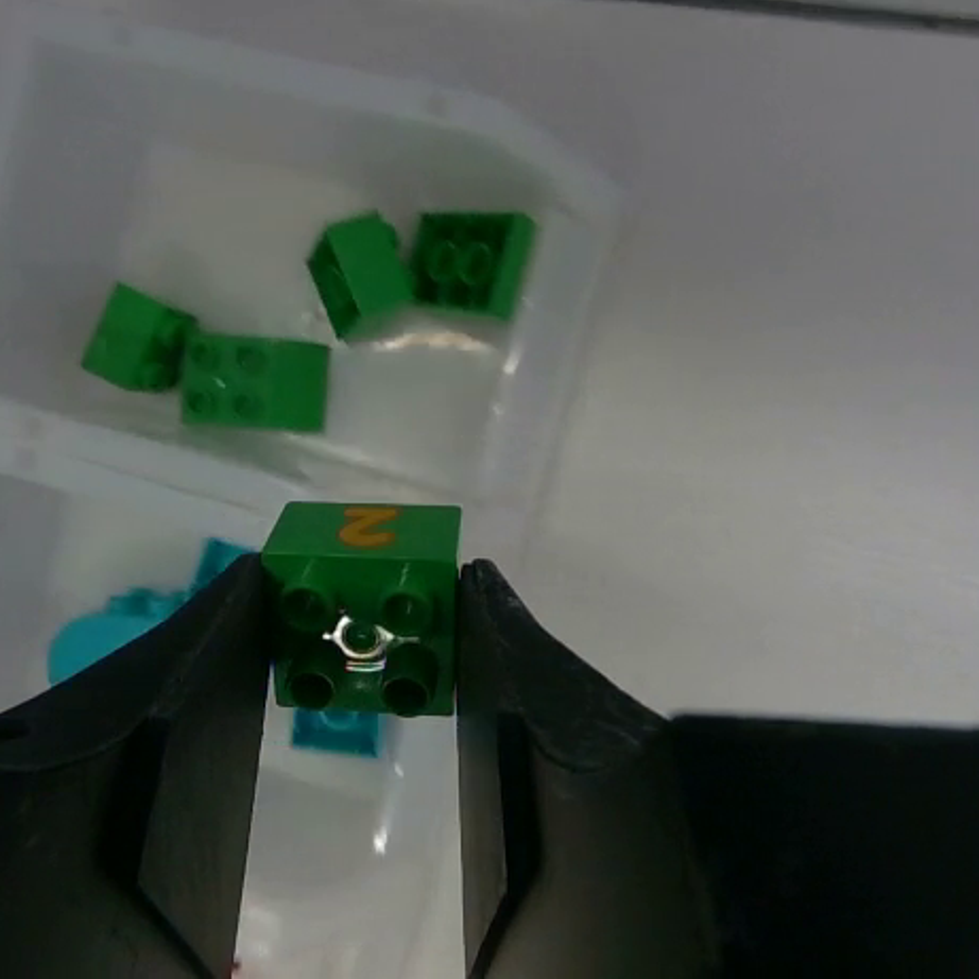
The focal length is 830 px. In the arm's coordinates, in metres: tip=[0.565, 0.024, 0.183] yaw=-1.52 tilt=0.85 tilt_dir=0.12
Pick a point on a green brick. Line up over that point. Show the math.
Green brick: at (368, 565)
Where the gripper would land: (355, 577)
Gap right in the picture: about 0.005 m
Gap up in the picture: about 0.005 m
Picture right, in the arm's axes = (cos(yaw), sin(yaw)) = (cos(-1.52), sin(-1.52)) = (0.051, -0.999)
Picture up, in the arm's axes = (-sin(yaw), cos(yaw)) = (0.999, 0.051)
Move = gap right * picture right + gap up * picture up = 0.005 * (0.051, -0.999) + 0.005 * (0.999, 0.051) = (0.005, -0.005) m
New position = tip + move = (0.565, 0.024) + (0.005, -0.005) = (0.570, 0.019) m
Length of the move = sqrt(0.005^2 + (-0.005)^2) = 0.007 m
Lined up already (within 0.02 m)? 0.007 < 0.02, so yes
